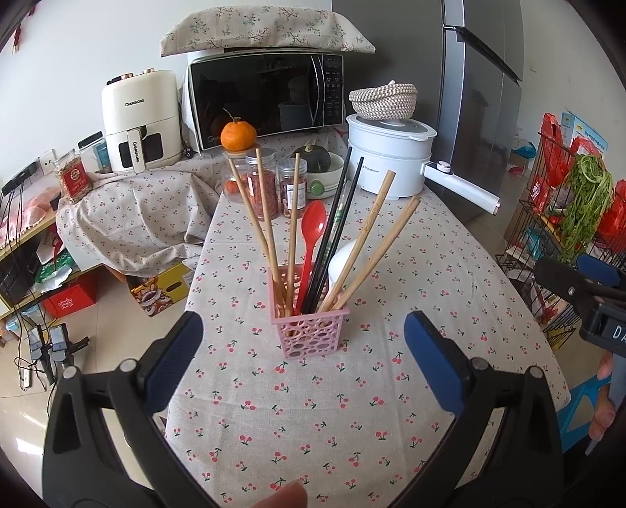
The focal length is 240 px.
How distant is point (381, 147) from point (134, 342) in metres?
0.898

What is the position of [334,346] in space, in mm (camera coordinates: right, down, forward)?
(39, 122, 273)

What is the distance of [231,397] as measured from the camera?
23.8cm

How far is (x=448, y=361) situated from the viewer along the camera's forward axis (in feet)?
0.225

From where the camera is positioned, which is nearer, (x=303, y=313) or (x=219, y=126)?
(x=303, y=313)

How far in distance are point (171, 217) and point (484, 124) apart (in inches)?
42.37

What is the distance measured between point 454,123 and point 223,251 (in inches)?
27.10

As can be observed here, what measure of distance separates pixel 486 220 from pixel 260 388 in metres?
1.325

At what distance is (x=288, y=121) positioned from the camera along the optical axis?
628mm

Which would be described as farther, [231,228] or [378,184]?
[378,184]

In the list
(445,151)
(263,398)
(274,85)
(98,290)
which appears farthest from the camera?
(98,290)

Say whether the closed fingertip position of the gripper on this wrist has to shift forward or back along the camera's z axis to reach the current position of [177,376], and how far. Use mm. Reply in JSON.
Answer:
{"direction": "back", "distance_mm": 54}

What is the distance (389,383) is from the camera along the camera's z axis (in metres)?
0.246

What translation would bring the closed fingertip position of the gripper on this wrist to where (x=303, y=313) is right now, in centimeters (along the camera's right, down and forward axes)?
(0.2, 4.3, 13.9)

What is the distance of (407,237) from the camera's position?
46.1 centimetres

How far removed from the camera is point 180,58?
1.907ft

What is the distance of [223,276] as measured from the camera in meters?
0.392

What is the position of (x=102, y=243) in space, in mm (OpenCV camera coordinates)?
(-568, -7, 509)

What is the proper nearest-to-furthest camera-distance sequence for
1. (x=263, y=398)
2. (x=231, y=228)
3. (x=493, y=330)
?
1. (x=263, y=398)
2. (x=493, y=330)
3. (x=231, y=228)

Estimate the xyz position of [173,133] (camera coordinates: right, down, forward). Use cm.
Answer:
(-36.0, -31.5, 55.2)

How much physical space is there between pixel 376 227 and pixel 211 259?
33.6 centimetres

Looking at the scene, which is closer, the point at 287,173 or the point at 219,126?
the point at 287,173

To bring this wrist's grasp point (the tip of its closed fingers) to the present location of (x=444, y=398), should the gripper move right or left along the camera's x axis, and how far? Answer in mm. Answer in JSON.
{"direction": "right", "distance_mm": 52}

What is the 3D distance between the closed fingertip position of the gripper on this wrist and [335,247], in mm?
138

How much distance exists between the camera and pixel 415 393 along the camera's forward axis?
22.9 centimetres

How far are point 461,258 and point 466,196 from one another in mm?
147

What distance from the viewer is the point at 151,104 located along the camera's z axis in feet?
1.481
